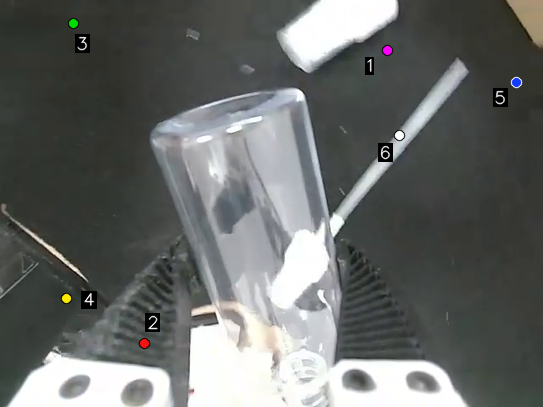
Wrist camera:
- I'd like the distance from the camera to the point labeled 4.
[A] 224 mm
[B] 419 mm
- [A]
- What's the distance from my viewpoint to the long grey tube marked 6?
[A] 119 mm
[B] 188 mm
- [B]
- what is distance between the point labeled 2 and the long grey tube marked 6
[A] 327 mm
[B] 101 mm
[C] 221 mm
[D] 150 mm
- [D]
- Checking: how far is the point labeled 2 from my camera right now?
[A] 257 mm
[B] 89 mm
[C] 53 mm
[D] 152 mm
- [B]
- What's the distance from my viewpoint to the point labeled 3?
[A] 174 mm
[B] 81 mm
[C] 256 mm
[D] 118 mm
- [A]
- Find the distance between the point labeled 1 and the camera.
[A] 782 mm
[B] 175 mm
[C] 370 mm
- [B]
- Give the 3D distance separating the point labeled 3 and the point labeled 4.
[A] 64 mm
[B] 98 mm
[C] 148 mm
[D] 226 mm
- [C]
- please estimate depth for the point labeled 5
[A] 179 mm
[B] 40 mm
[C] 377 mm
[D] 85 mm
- [A]
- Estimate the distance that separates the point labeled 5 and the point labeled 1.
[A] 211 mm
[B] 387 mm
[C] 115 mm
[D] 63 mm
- [D]
